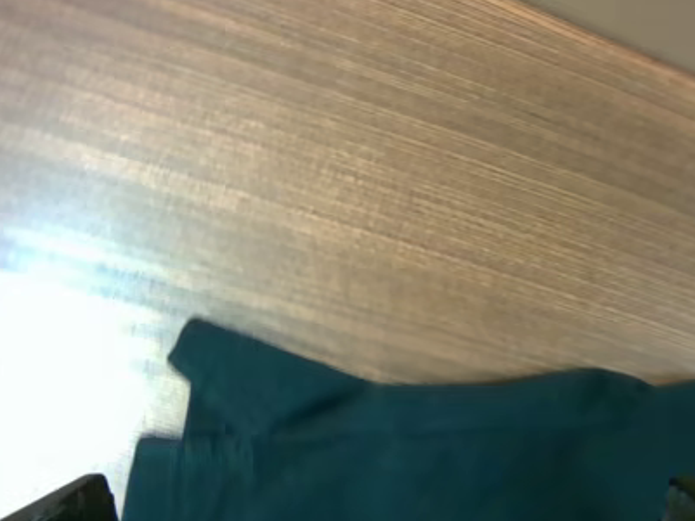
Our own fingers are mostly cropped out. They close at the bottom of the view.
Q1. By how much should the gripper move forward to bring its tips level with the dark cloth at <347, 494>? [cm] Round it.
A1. Something like 12 cm.

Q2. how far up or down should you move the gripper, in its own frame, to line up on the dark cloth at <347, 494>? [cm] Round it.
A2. In the gripper's frame, the vertical correction needed to align with the dark cloth at <347, 494> is 11 cm down.

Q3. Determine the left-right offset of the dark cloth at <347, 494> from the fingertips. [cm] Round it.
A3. Roughly 2 cm to the left for the dark cloth at <347, 494>.

